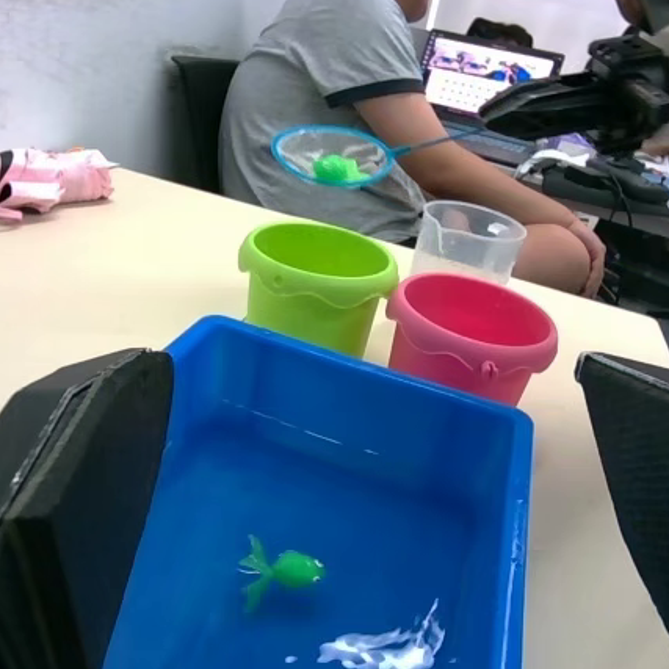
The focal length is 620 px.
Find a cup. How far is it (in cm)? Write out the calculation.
Pixel: (467, 242)
Edge pixels: (419, 234), (517, 255)
Span in the image = sqrt((517 - 419)**2 + (255 - 234)**2) = 100 px
Actual span ~ 9.3 cm
Distance from the camera = focal length * actual span / span in the image = 620 * 9.3 / 100 = 57.7 cm
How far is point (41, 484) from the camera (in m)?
0.060
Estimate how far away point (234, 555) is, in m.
0.299
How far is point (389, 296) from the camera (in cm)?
45.7
